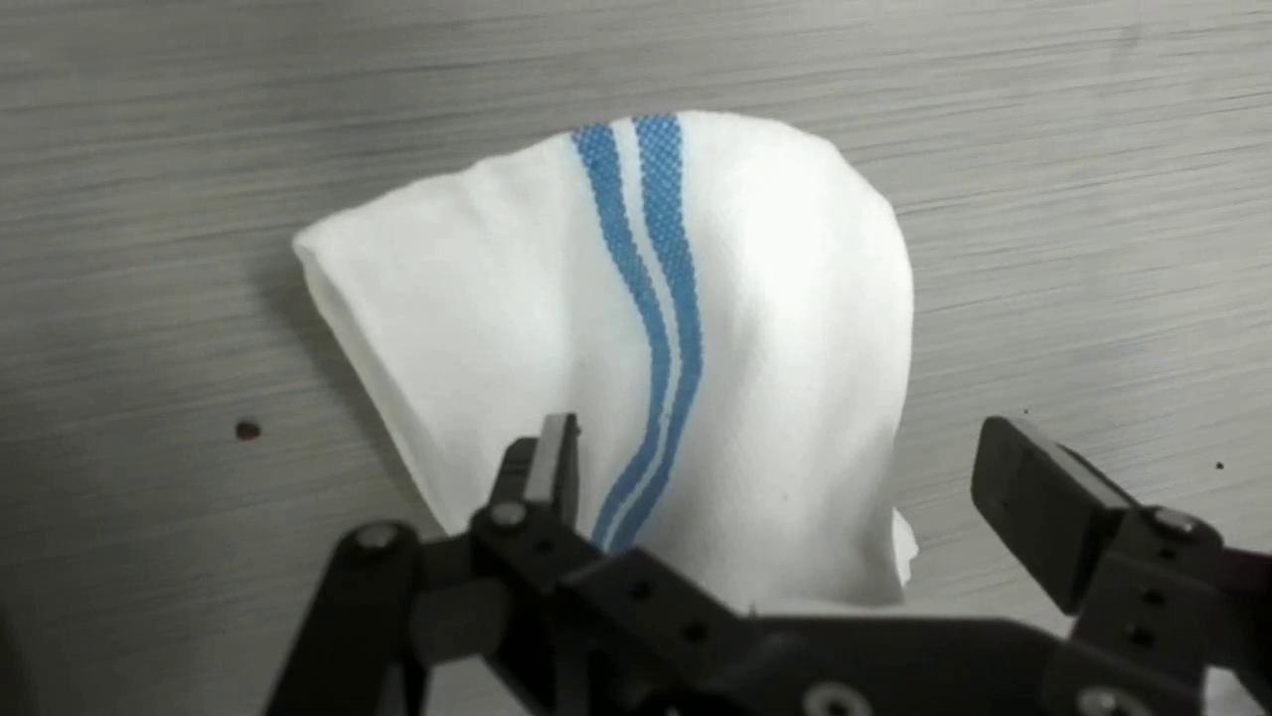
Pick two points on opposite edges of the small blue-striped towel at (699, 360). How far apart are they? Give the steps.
Physical size ≈ 13.5 cm
Edge pixels: (353, 364), (910, 358)
Size in pixels = sqrt((910 - 353)^2 + (364 - 358)^2) = 557 px
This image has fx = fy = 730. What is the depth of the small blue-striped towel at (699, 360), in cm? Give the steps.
Depth = focal length * physical size / size in pixels = 730 * 13.5 / 557 = 17.7 cm
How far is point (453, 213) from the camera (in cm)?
17.0
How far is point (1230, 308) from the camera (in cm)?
26.1
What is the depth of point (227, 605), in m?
0.206
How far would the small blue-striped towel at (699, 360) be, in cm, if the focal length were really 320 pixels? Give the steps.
Depth = focal length * physical size / size in pixels = 320 * 13.5 / 557 = 7.8 cm
